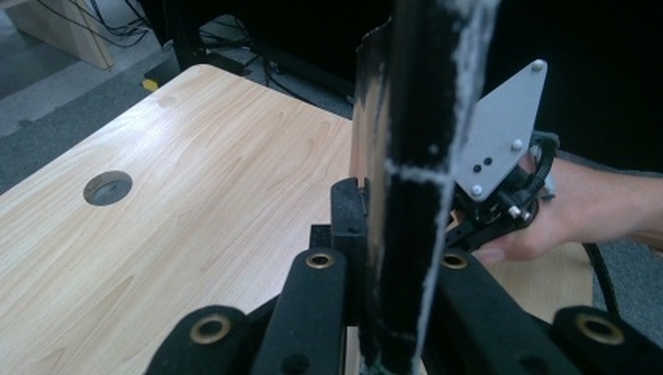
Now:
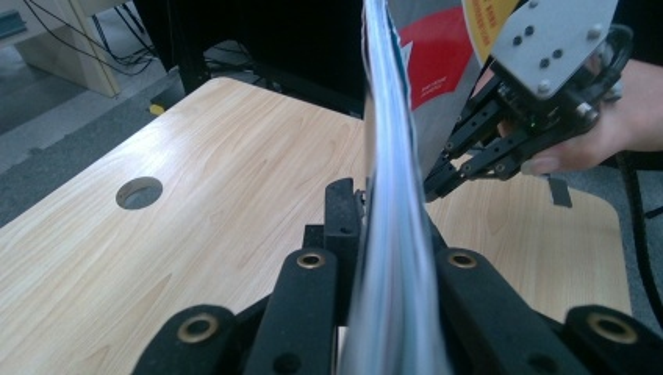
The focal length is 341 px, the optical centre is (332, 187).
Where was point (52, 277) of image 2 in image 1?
[12, 274]
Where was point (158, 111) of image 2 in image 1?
[151, 87]
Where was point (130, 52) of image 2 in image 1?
[125, 22]
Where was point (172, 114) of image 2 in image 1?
[149, 104]
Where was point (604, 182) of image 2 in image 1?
hidden
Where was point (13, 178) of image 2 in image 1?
[2, 151]
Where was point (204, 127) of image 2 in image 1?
[180, 119]
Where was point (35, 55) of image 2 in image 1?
[25, 22]
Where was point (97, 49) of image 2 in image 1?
[89, 18]
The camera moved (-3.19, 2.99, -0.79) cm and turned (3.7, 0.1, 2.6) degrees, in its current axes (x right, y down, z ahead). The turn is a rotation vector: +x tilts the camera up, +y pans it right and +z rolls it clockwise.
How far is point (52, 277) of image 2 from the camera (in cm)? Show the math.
Same point in image 1: (12, 274)
Lens distortion: small
Corrected for the turn = (12, 274) rotated by (-3.7, -0.1, -2.6) degrees = (9, 313)
Disparity in x = 9 - 52 = -43 px
Pixels from centre = 9 - 332 = -323 px
Depth = (focal length × move right - pixels from centre × move ahead) / disparity = (341 × (-3.19) - (-323) × (-0.79)) / (-43) = (-1087.79 - 255.17) / (-43) = -1342.96 / (-43) = 31.2 cm
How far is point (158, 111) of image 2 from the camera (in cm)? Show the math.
Same point in image 1: (151, 87)
Lens distortion: small
Corrected for the turn = (151, 87) rotated by (-3.7, -0.1, -2.6) degrees = (149, 119)
Disparity in x = 149 - 158 = -9 px, too small to triangulate
Depth ≈ 144.8 cm
